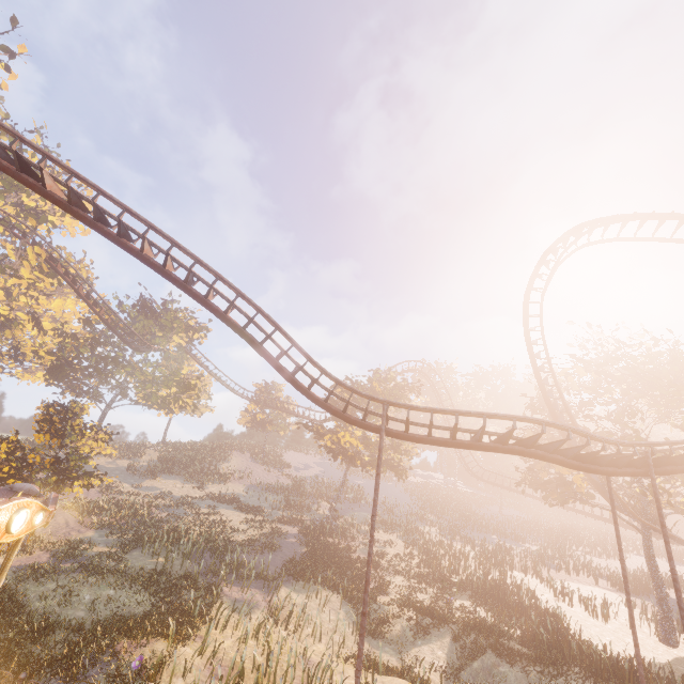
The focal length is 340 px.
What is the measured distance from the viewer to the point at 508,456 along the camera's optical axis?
2234 inches

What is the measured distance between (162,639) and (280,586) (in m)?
7.36

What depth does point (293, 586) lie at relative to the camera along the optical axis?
19.3m

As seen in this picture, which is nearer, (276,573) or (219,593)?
(219,593)

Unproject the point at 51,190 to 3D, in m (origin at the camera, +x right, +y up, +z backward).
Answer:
(-10.20, 5.32, -12.02)

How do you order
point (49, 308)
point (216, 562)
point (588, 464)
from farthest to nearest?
point (49, 308) → point (216, 562) → point (588, 464)

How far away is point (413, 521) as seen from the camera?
37438mm

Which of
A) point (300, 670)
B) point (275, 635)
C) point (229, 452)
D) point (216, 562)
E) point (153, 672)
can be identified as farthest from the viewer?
point (229, 452)

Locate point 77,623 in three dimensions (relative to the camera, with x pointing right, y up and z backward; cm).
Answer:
(-976, -1039, -1262)

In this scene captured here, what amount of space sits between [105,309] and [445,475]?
6424 cm

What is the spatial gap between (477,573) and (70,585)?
1061 inches

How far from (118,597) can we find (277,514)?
65.1 feet

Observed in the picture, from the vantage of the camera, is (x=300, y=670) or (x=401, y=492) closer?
(x=300, y=670)

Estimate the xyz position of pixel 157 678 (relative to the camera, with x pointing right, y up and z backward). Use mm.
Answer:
(-5471, -9974, -10148)

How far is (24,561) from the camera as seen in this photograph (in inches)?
626

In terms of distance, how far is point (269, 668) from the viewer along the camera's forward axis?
10477 millimetres

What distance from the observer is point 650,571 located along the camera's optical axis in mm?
22438

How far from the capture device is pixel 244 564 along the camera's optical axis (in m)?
19.8

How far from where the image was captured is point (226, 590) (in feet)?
56.1

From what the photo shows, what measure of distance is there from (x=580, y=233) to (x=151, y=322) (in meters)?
39.2

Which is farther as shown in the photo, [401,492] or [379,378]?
[401,492]

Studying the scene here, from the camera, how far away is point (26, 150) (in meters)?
30.8

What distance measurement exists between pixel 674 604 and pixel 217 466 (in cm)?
4587
